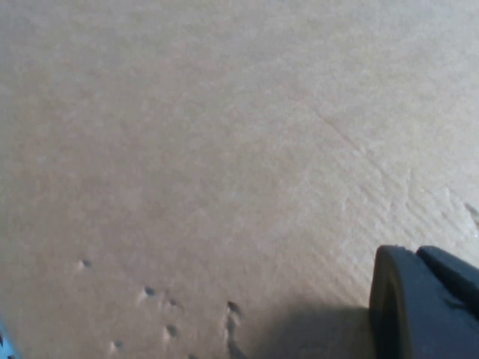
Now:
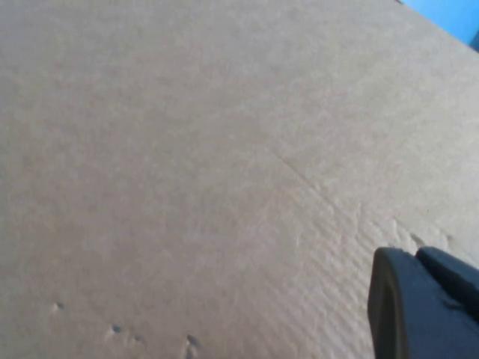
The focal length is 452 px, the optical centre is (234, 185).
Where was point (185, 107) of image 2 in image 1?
[218, 58]
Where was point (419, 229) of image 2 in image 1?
[473, 198]
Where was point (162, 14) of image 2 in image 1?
out of view
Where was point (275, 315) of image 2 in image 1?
[323, 284]
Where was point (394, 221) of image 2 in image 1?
[446, 189]
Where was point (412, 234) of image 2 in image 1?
[466, 204]
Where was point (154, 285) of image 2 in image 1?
[189, 245]
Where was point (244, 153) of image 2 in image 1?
[282, 110]
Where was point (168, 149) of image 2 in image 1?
[200, 101]
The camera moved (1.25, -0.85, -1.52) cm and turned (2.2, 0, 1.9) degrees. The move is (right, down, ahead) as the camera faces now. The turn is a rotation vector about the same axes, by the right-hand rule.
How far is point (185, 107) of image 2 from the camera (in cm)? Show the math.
In image 1: (218, 58)
Lens distortion: small
With the camera's turn undone = (218, 58) rotated by (-2.2, 0, -1.9) degrees = (214, 77)
Disparity in y = 77 − 107 = -30 px
Pixels from centre = 77 − 185 = -108 px
Depth = (focal length × move down − pixels from centre × move ahead) / disparity = (452 × (-0.85) − (-108) × (-1.52)) / (-30) = (-384.2 − 164.16) / (-30) = -548.36 / (-30) = 18.3 cm
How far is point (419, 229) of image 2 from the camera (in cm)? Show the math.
In image 1: (473, 198)
Lens distortion: small
With the camera's turn undone = (473, 198) rotated by (-2.2, 0, -1.9) degrees = (474, 207)
Disparity in x = 474 − 419 = 55 px
Pixels from centre = 474 − 234 = 240 px
Depth = (focal length × move right − pixels from centre × move ahead) / disparity = (452 × 1.25 − 240 × (-1.52)) / 55 = (565 − (-364.8)) / 55 = 929.8 / 55 = 16.9 cm
